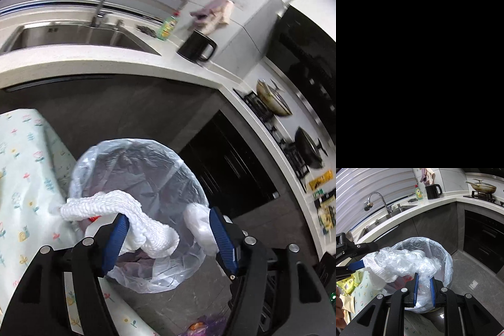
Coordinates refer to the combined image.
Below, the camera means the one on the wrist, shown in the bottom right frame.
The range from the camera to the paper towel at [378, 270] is 0.127m.
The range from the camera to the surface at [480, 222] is 0.554m.
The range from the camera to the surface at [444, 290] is 0.072m.
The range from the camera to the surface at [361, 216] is 0.750m.
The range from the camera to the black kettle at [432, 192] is 0.636m.
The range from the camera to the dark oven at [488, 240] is 0.569m.
